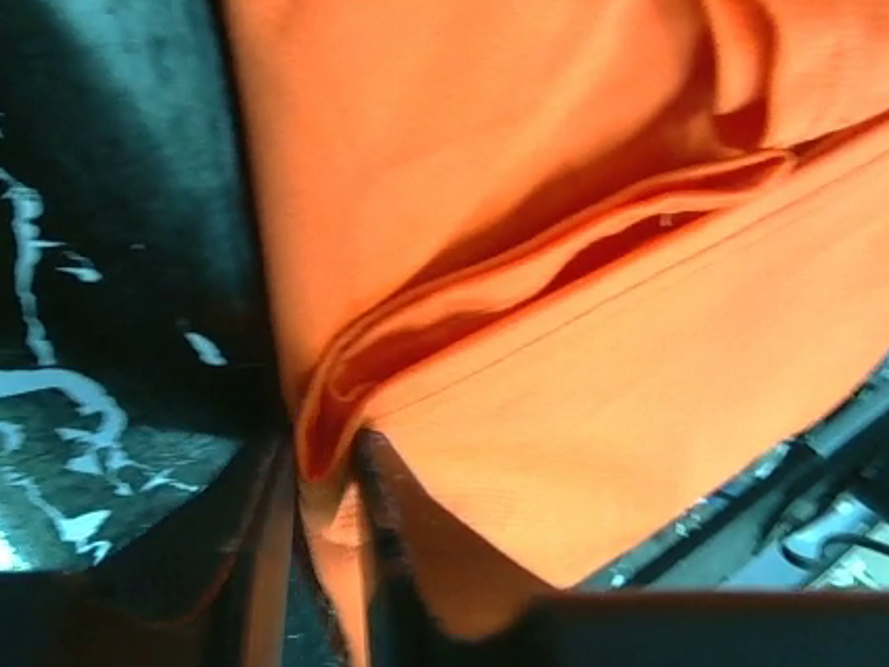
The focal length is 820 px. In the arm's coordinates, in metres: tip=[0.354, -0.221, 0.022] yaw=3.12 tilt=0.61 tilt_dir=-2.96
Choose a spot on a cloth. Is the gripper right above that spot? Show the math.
Cloth: pixel (626, 113)
Where the gripper would land: (323, 445)
Offset right in the picture ~ 0.057 m
Offset up in the picture ~ 0.052 m
Picture right, in the arm's axes = (cos(yaw), sin(yaw)) = (cos(3.12), sin(3.12)) = (-1.000, 0.022)
Picture up, in the arm's axes = (-sin(yaw), cos(yaw)) = (-0.022, -1.000)
Move = offset right * picture right + offset up * picture up = 0.057 * (-1.000, 0.022) + 0.052 * (-0.022, -1.000) = (-0.058, -0.051) m
Goal = tip + move = (0.354, -0.221) + (-0.058, -0.051) = (0.296, -0.272) m
Length of the move = sqrt((-0.058)**2 + (-0.051)**2) = 0.077 m
Lined up (within 0.02 m)? 0.077 >= 0.02, so no
